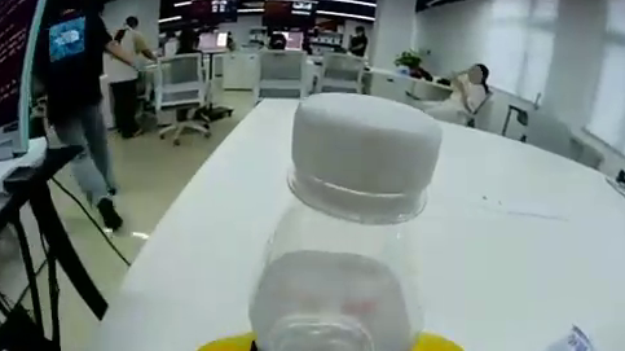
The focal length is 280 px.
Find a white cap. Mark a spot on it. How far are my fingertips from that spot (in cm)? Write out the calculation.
Where the fingertips would meet: pixel (323, 322), depth ≈ 12.4 cm
White cap: pixel (364, 150), depth ≈ 4.9 cm
Forward = object depth - fingertip depth = 4.9 - 12.4 = -7.5 cm
Right of the fingertips ≈ 0.9 cm
Down from the fingertips ≈ -6.2 cm
Total distance = √(forward² + right² + down²) = √((-7.5)² + 0.9² + (-6.2)²) = 9.8 cm
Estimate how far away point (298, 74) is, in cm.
229.7
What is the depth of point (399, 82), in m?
2.775
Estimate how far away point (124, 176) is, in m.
1.832
